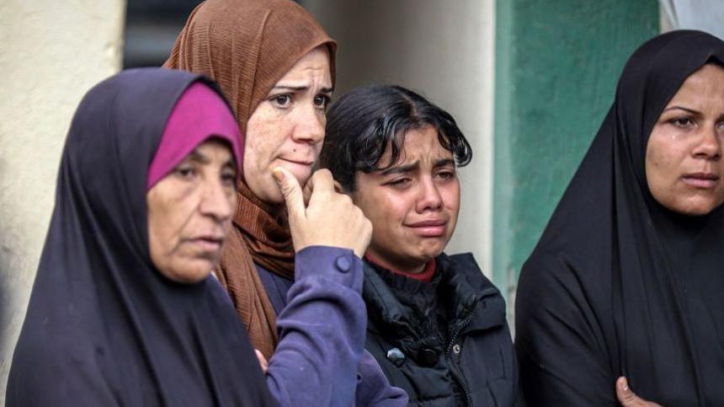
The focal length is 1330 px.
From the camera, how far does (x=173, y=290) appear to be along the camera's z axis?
2176 mm

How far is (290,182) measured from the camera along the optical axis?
8.93 feet

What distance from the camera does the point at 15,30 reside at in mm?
3448

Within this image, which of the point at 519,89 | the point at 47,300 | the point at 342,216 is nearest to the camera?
the point at 47,300

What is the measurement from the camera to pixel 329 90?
113 inches

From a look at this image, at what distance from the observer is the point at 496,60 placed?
4773mm

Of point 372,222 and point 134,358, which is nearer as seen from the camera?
point 134,358

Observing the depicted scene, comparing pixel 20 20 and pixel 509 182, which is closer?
pixel 20 20

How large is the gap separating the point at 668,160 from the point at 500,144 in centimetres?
119

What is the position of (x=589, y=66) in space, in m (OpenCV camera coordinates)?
(0.83, -0.50, 4.85)

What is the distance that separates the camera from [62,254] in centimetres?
210

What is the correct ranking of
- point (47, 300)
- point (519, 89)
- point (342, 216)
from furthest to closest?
point (519, 89) → point (342, 216) → point (47, 300)

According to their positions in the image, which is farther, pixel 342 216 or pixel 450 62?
pixel 450 62

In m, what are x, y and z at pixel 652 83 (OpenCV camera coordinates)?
(0.81, -0.33, 3.67)

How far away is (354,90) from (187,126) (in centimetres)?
139

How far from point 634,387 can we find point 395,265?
73 centimetres

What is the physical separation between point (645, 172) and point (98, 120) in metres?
1.97

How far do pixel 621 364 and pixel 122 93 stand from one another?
1.81m

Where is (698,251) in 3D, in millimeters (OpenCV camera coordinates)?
(942, 134, 3701)

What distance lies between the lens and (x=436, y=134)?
131 inches

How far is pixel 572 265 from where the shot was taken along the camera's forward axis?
355cm

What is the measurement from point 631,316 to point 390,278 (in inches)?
28.1

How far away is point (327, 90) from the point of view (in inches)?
112
